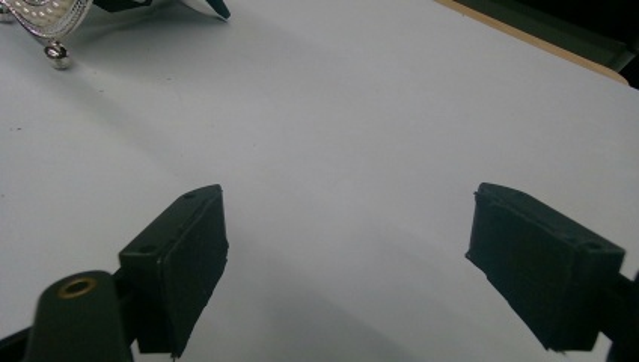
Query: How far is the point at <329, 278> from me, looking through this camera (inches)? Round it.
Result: Maybe 5 inches.
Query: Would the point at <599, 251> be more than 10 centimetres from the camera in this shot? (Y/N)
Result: N
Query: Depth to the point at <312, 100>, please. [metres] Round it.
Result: 0.21 metres from the camera.
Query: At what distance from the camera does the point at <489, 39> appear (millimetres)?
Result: 341 millimetres or so.
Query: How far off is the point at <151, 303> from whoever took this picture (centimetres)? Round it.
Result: 6 centimetres from the camera.
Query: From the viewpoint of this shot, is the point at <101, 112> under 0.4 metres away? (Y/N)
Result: Y
